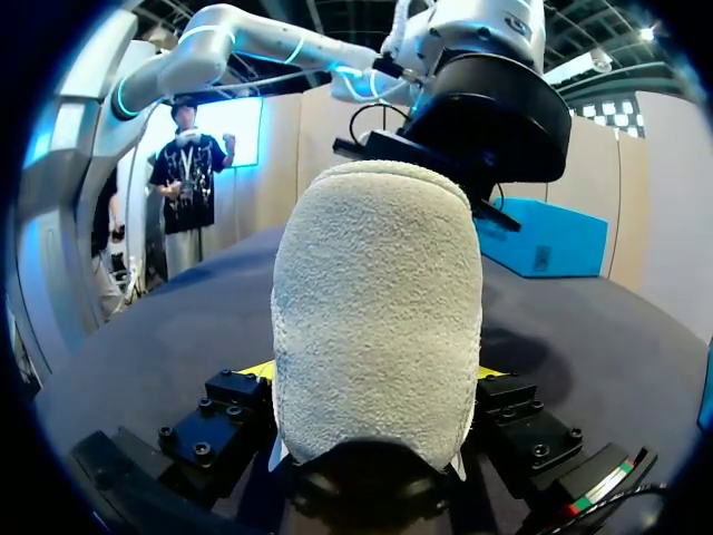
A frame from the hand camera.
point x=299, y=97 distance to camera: 157.2 centimeters.
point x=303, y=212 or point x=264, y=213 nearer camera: Point x=303, y=212.
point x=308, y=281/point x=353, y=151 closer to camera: Point x=308, y=281.
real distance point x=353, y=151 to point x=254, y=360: 16.5 centimeters.
